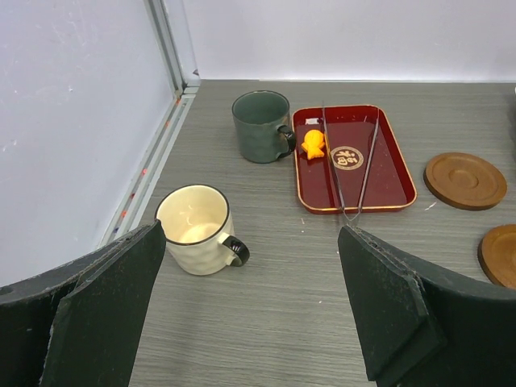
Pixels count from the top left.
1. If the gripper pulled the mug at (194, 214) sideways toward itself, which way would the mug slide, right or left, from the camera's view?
right
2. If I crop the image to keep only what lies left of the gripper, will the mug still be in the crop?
yes
